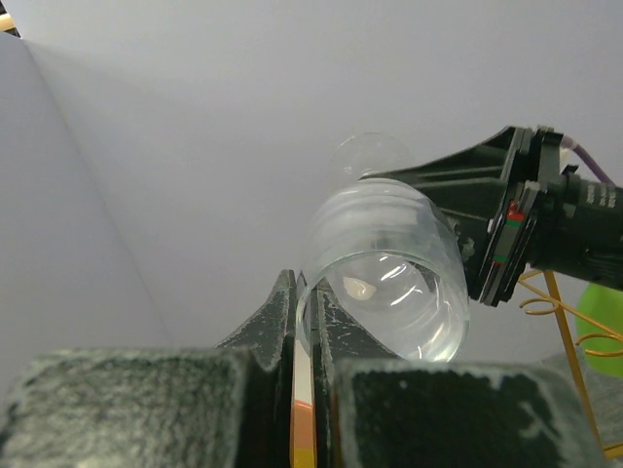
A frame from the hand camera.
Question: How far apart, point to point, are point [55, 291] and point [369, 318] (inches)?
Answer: 19 inches.

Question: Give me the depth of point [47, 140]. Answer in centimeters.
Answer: 58 centimeters.

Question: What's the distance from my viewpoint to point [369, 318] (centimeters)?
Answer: 16 centimeters.

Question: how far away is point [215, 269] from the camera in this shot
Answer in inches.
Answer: 28 inches.

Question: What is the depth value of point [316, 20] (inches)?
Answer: 24 inches.

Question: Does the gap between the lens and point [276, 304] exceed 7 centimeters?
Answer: Yes.

